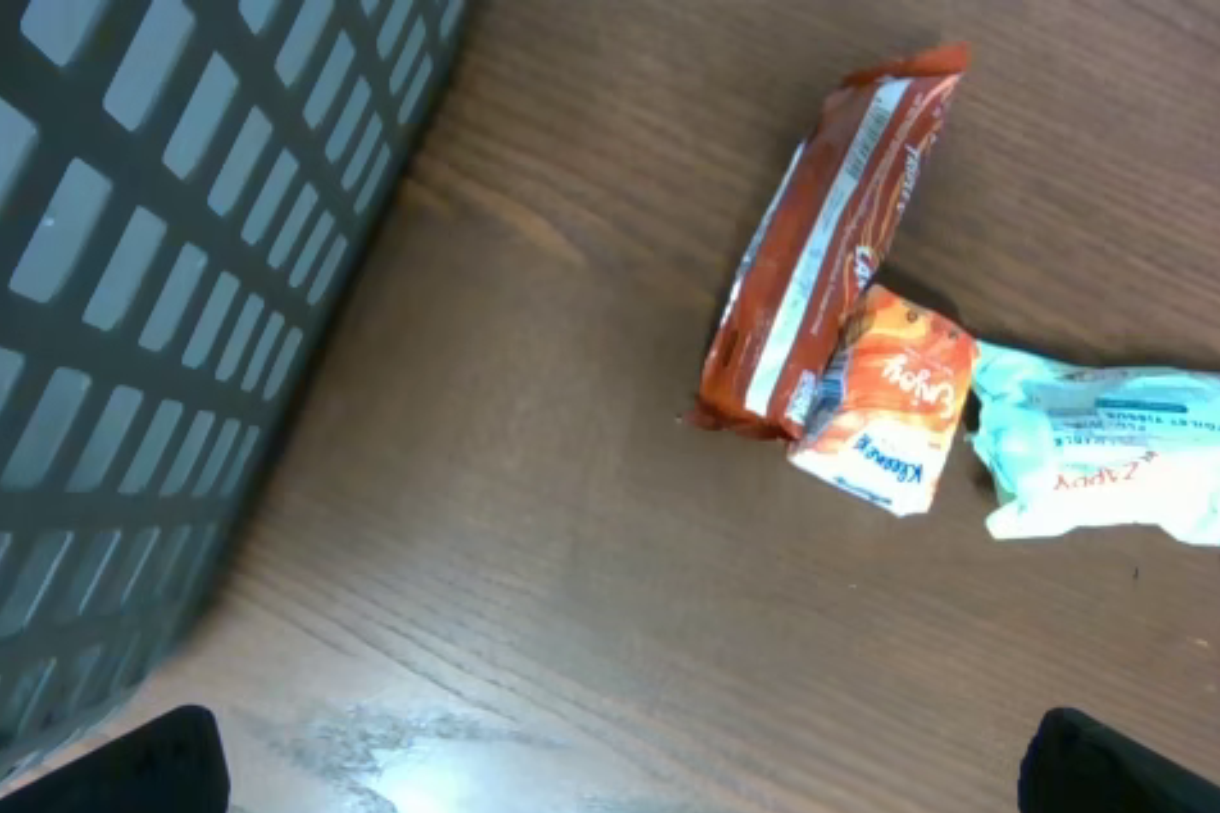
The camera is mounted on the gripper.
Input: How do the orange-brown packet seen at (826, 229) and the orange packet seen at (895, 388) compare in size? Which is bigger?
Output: orange-brown packet
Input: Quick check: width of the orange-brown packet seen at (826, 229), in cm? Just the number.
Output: 4.8
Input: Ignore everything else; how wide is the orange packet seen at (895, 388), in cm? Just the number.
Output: 5.2
